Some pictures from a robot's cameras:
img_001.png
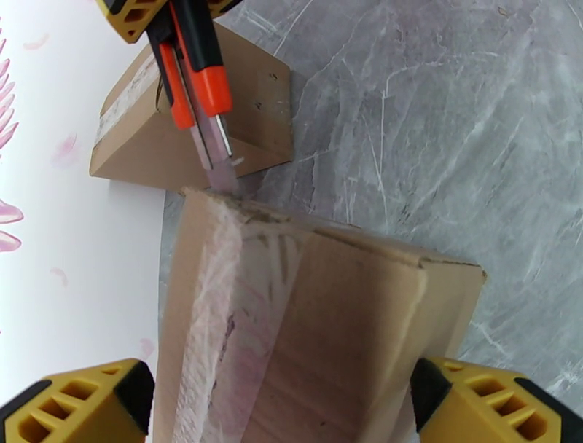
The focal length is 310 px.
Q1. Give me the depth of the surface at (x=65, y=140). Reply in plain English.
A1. That's 38.3cm.

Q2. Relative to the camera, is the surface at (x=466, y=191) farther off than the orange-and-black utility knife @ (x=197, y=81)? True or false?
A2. true

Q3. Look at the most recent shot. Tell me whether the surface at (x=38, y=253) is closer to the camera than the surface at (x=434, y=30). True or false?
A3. false

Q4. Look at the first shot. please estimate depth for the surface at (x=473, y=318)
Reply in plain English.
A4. 19.1cm from the camera.

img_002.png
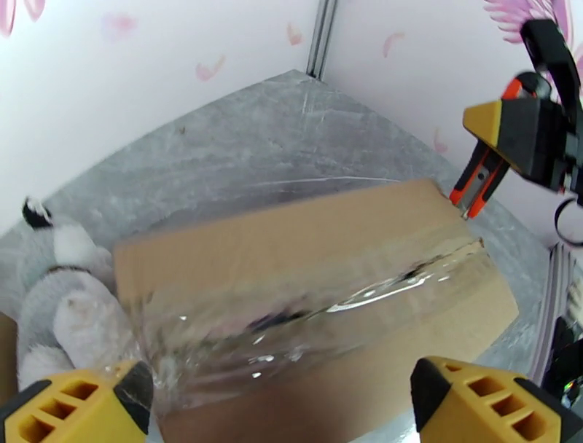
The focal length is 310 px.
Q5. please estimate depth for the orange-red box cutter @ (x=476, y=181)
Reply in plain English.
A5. That's 20.9cm.

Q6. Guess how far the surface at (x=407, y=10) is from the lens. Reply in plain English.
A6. About 46.3cm from the camera.

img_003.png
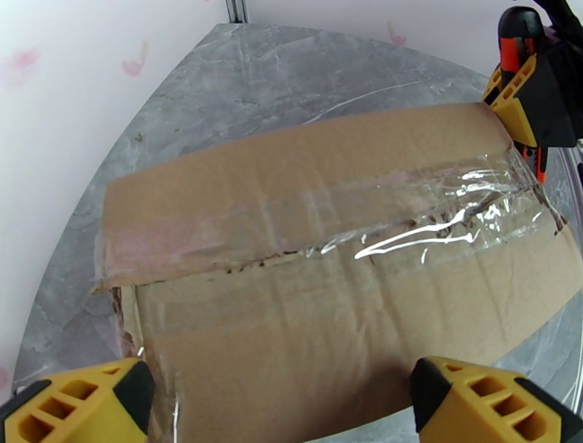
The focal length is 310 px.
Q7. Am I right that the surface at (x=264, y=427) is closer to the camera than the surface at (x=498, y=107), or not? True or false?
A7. true

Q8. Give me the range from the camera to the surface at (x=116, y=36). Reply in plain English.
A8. Somewhere near 30.3cm.

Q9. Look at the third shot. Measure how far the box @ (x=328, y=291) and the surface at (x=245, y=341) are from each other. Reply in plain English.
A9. My estimate is 3.6cm.

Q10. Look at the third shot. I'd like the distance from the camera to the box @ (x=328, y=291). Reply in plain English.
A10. 11.2cm.

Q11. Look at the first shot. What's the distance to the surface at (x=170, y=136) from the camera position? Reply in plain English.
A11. Estimated at 25.5cm.

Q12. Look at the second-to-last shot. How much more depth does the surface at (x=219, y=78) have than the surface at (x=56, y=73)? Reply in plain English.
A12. Approximately 24.7cm.

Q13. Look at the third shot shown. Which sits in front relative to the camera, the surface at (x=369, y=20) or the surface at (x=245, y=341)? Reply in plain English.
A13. The surface at (x=245, y=341), by the look of it.

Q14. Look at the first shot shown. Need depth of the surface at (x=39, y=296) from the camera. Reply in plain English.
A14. I'd say 34.8cm.

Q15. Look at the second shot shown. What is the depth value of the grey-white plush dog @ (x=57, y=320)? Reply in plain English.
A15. Roughly 16.6cm from the viewpoint.

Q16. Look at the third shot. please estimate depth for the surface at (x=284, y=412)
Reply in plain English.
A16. About 9.4cm.

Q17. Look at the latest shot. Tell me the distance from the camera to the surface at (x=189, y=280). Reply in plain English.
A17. Approximately 11.5cm.

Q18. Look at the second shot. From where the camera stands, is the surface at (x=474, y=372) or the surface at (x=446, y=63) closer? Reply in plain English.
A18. The nearer one is the surface at (x=474, y=372).

